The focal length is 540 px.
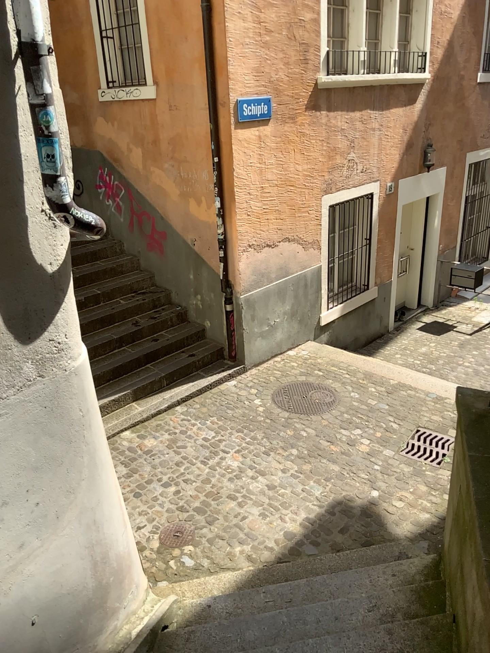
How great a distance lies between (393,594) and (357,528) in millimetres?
998

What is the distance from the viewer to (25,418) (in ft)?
6.12

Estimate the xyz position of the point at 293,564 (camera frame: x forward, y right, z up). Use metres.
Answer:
(3.51, 0.31, -1.55)

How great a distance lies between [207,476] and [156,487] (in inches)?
17.5

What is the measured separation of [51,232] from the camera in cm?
178

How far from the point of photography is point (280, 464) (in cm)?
486

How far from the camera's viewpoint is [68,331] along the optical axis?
2012mm

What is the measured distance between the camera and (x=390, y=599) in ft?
9.35

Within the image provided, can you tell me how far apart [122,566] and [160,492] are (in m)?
1.85

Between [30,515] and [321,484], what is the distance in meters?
3.01

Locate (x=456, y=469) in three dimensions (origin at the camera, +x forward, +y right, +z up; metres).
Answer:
(2.79, 1.08, -0.74)

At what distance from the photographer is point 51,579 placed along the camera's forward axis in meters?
2.09

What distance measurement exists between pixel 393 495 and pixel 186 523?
166 centimetres

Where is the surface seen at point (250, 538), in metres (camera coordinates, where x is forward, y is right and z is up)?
(3.88, 0.03, -1.53)

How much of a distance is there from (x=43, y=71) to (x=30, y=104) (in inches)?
4.3

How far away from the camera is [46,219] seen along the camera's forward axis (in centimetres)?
175

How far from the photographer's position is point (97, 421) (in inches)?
87.9

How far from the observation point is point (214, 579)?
3.43m
